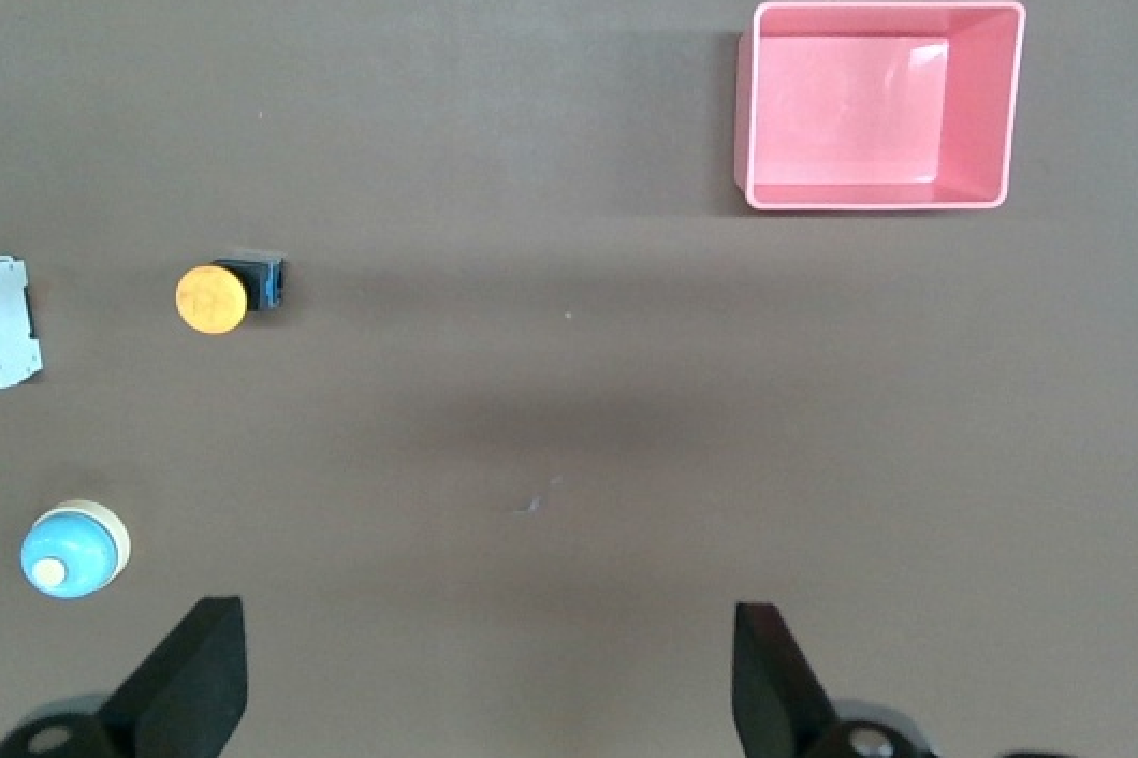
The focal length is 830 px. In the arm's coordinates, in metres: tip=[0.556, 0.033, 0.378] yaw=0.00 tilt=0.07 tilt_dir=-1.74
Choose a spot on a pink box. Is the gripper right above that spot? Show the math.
Pink box: pixel (874, 104)
Spot straight below the gripper: (536, 304)
Offset right in the image ≈ 0.211 m
Offset up in the image ≈ 0.122 m
Image right, in the arm's axes = (cos(yaw), sin(yaw)) = (cos(0.00), sin(0.00)) = (1.000, 0.000)
Image up, in the arm's axes = (-sin(yaw), cos(yaw)) = (0.000, 1.000)
Move = offset right × image right + offset up × image up = 0.211 × (1.000, 0.000) + 0.122 × (0.000, 1.000) = (0.211, 0.122) m
New position = tip + move = (0.556, 0.033) + (0.211, 0.122) = (0.767, 0.155) m
Length of the move = √(0.211² + 0.122²) = 0.244 m
Lined up (within 0.02 m)? 0.244 ≥ 0.02, so no
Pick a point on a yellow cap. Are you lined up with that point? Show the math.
Yellow cap: pixel (211, 295)
Spot straight below the gripper: (536, 304)
Offset right in the image ≈ -0.179 m
Offset up in the image ≈ 0.020 m
Image right, in the arm's axes = (cos(yaw), sin(yaw)) = (cos(0.00), sin(0.00)) = (1.000, 0.000)
Image up, in the arm's axes = (-sin(yaw), cos(yaw)) = (0.000, 1.000)
Move = offset right × image right + offset up × image up = -0.179 × (1.000, 0.000) + 0.020 × (0.000, 1.000) = (-0.179, 0.020) m
New position = tip + move = (0.556, 0.033) + (-0.179, 0.020) = (0.377, 0.053) m
Length of the move = √((-0.179)² + 0.020²) = 0.180 m
Lined up (within 0.02 m)? 0.180 ≥ 0.02, so no
